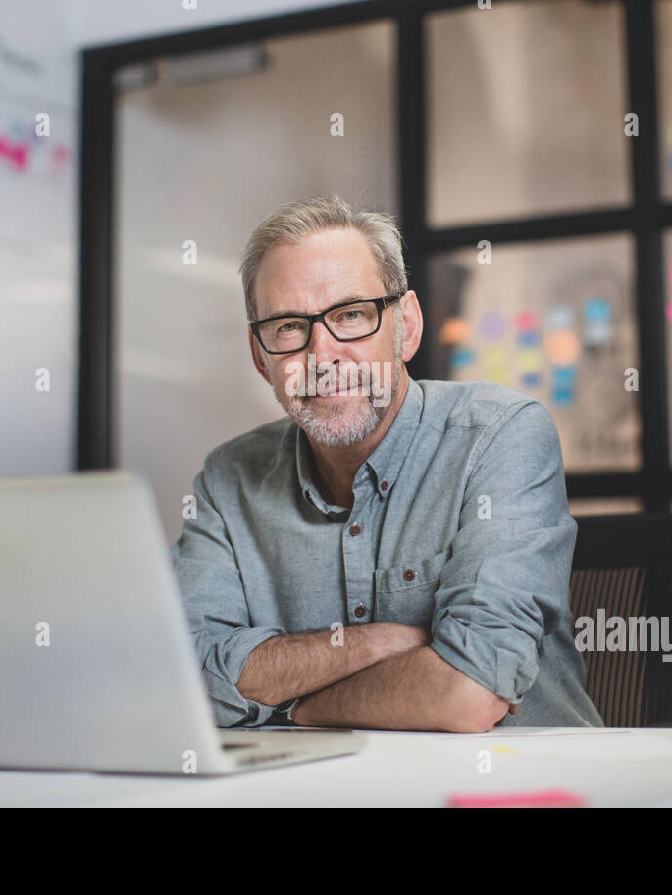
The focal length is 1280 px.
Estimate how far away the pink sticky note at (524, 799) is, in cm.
81.6
